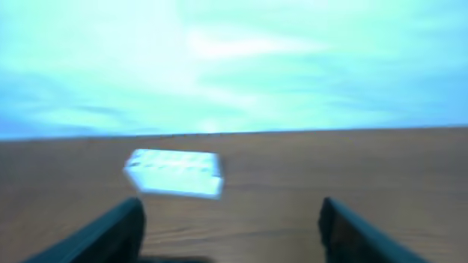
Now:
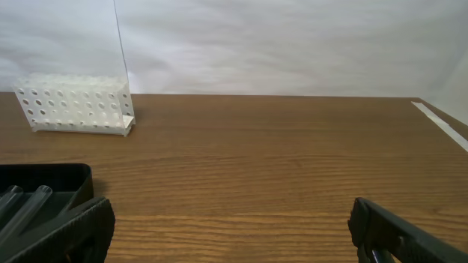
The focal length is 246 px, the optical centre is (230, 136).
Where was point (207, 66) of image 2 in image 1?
[282, 110]
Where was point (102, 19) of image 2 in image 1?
[182, 79]
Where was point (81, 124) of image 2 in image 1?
[179, 191]
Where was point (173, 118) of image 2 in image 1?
[253, 173]
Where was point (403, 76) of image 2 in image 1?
out of view
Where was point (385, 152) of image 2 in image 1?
out of view
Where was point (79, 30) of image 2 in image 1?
[162, 89]
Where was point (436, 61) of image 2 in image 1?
out of view
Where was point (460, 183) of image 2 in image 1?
out of view
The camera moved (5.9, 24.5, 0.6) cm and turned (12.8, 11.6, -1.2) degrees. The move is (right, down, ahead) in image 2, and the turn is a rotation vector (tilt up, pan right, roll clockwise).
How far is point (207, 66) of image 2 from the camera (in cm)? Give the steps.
Match in image 1: (282, 110)
Lens distortion: small
Corrected for the turn = (282, 110) rotated by (-12.8, -11.6, 1.2) degrees = (231, 166)
Parallax in y = 166 - 66 = 100 px
Pixels from centre = 166 - 136 = 30 px
Depth = (focal length * move down - pixels from centre * move ahead) / parallax = (246 * 24.5 - 30 * 0.6) / 100 = (6027 - 18) / 100 = 6009 / 100 = 60.1 cm
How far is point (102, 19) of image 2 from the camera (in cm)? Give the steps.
Match in image 1: (182, 79)
Lens distortion: small
Corrected for the turn = (182, 79) rotated by (-12.8, -11.6, 1.2) degrees = (130, 132)
Parallax in y = 132 - 19 = 113 px
Pixels from centre = 132 - 136 = -4 px
Depth = (focal length * move down - pixels from centre * move ahead) / parallax = (246 * 24.5 - (-4) * 0.6) / 113 = (6027 - (-2.4)) / 113 = 6029.4 / 113 = 53.4 cm
